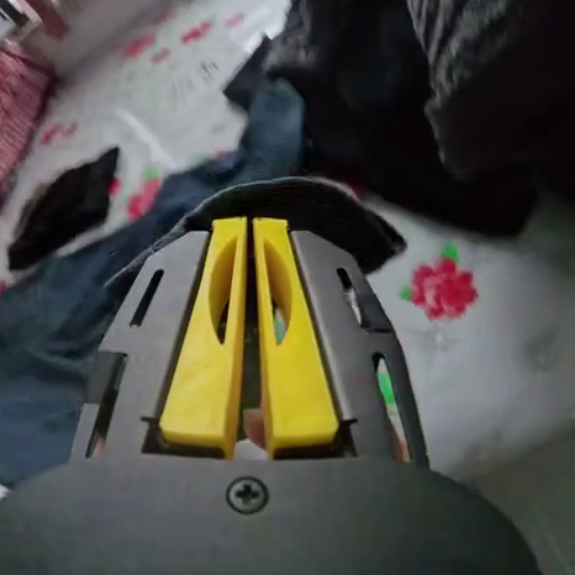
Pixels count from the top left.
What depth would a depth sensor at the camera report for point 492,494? 34cm
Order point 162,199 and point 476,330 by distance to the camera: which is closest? point 476,330
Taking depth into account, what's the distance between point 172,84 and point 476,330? 114cm
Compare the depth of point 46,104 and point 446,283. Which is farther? point 46,104
